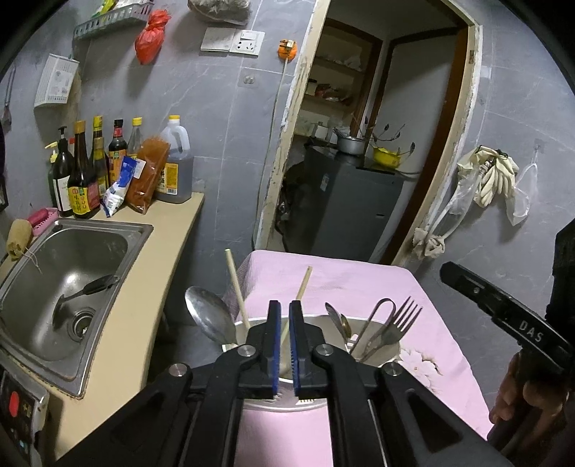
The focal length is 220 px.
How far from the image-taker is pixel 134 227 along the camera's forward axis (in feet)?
1.44

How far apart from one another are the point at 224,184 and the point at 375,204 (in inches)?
36.67

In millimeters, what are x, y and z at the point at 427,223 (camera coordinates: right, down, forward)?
(657, -121, 861)

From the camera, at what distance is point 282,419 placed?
0.22 metres

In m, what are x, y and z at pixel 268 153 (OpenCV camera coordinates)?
(-0.049, -0.299, 0.636)

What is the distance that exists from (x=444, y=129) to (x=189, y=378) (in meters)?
1.15

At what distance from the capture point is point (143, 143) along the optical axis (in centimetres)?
49.4

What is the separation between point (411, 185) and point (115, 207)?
143.5 centimetres

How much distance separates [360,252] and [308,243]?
0.38m

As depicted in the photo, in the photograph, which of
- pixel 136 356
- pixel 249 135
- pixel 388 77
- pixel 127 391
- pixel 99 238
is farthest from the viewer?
pixel 388 77

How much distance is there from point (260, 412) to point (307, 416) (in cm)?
6.2

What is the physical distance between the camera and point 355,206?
1209 mm

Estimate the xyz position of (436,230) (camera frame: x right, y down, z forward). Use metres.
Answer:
(0.702, -0.092, 0.845)

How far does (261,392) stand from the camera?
65 mm

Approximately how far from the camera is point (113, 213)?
467mm

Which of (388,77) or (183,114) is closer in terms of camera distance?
(183,114)

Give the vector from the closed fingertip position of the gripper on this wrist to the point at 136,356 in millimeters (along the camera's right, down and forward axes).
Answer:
(-201, 110, 97)

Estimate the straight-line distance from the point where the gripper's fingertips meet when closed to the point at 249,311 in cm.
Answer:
24.3

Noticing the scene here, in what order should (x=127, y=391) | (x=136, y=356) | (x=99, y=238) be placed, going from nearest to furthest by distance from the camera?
(x=127, y=391), (x=136, y=356), (x=99, y=238)

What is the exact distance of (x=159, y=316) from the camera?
0.998ft

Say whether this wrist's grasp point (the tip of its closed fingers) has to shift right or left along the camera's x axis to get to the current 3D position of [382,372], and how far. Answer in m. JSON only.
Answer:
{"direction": "right", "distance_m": 0.035}

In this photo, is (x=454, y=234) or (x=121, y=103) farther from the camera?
(x=454, y=234)

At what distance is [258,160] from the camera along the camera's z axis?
644 millimetres

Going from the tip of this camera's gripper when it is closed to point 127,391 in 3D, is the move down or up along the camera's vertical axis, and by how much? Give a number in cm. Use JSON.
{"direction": "down", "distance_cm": 14.3}

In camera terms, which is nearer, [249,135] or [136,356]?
[136,356]

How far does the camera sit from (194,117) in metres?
0.53

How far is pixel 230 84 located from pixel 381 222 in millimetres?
1198
